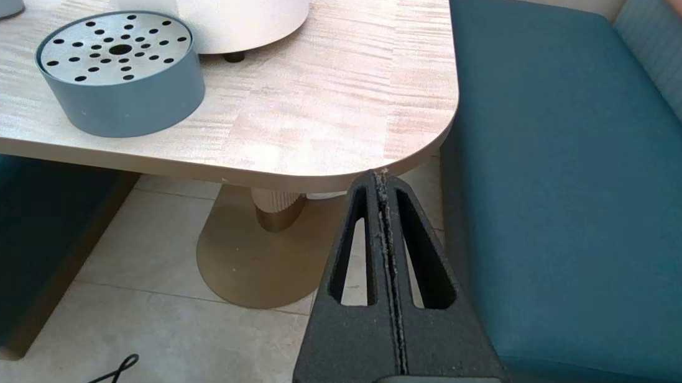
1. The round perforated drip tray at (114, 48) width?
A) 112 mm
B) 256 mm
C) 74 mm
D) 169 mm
A) 112 mm
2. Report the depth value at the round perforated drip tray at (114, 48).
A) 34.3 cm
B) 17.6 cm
A) 34.3 cm
